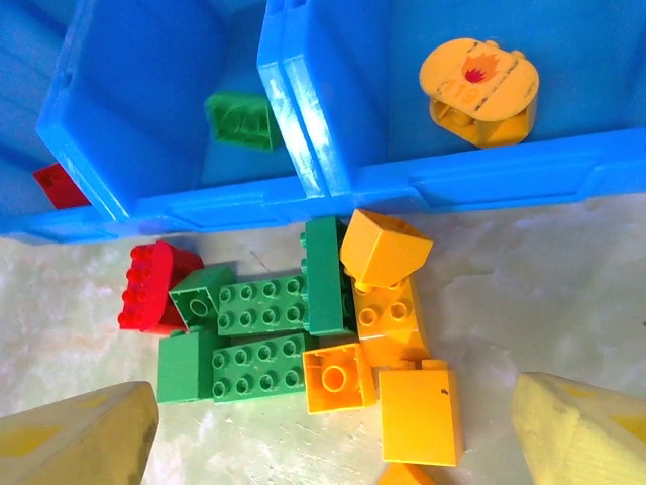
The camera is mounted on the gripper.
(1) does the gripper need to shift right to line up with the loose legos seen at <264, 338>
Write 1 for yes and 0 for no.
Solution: 0
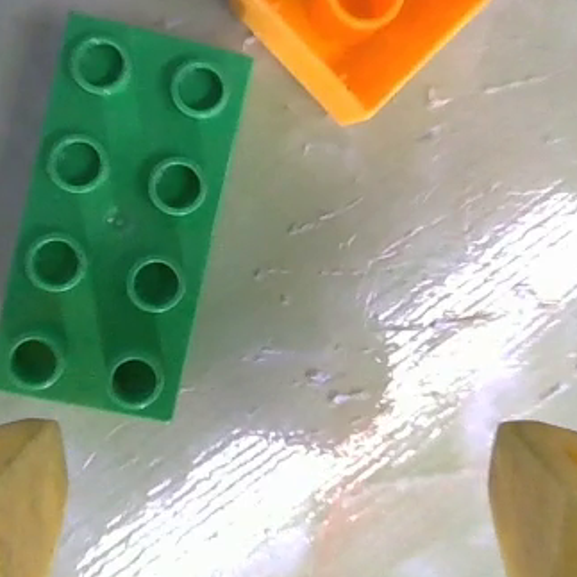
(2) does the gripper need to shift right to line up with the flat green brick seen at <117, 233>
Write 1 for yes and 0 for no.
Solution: 0
